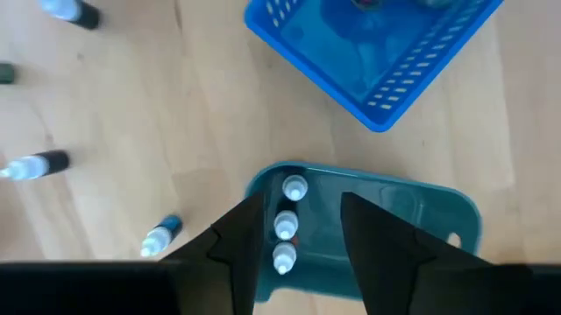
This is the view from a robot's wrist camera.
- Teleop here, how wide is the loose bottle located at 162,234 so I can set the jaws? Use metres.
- Something like 0.018 metres.
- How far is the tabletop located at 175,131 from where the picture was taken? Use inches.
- Roughly 9.4 inches from the viewpoint.
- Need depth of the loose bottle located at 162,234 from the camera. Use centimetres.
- Somewhere near 22.2 centimetres.
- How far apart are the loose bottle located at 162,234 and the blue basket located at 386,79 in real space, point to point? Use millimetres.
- It comes to 212 millimetres.
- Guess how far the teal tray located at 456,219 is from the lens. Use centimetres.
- 20.0 centimetres or so.
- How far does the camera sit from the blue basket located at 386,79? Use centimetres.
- 22.0 centimetres or so.
